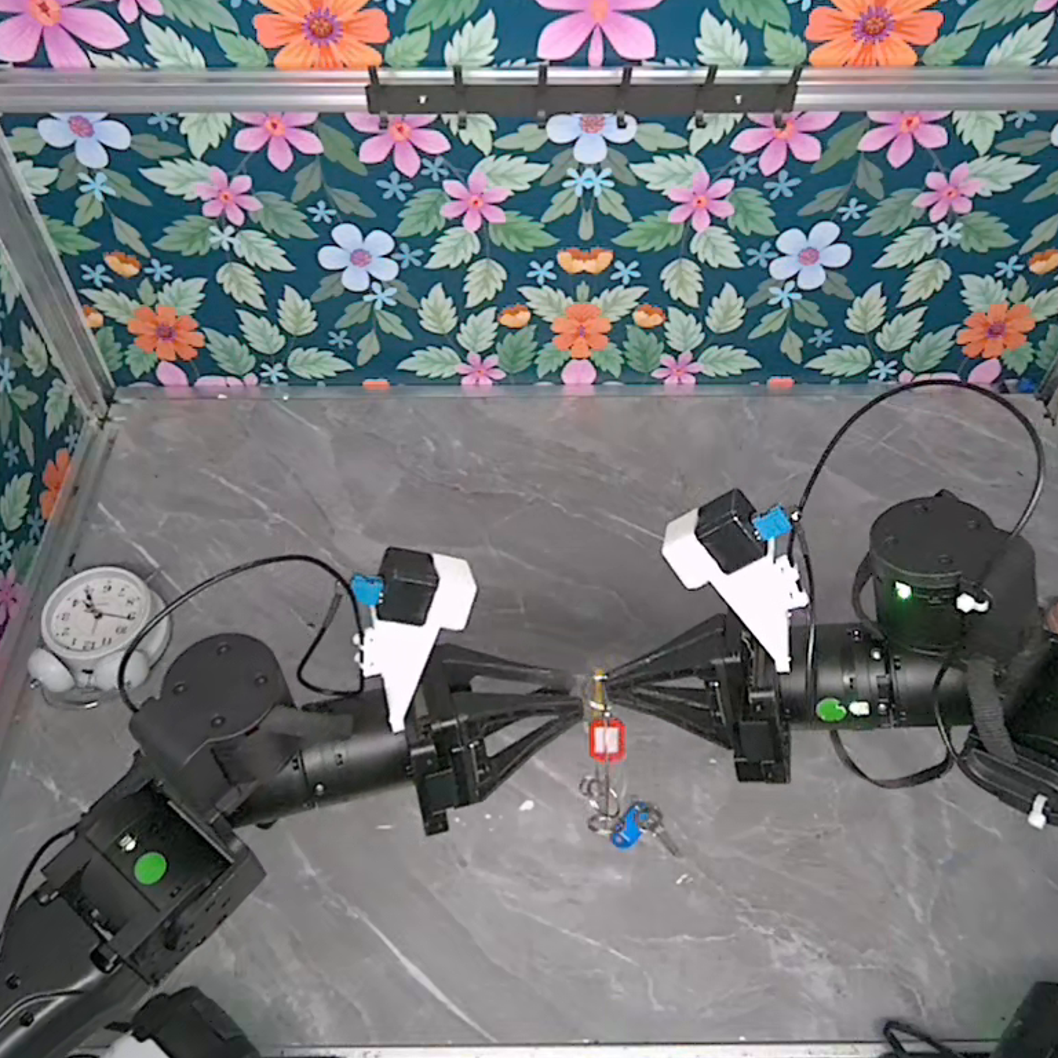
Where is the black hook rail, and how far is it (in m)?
(539, 99), 0.933 m
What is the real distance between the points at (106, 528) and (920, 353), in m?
0.97
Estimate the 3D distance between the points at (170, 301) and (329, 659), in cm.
75.8
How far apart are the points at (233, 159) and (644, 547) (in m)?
0.59
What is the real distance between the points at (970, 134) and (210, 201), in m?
0.78
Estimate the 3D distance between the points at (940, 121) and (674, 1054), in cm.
87.9
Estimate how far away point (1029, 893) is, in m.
0.86
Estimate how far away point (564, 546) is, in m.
1.09
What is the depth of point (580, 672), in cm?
99.9
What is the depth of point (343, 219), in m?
1.09
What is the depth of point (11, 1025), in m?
0.46
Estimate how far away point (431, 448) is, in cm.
117.8
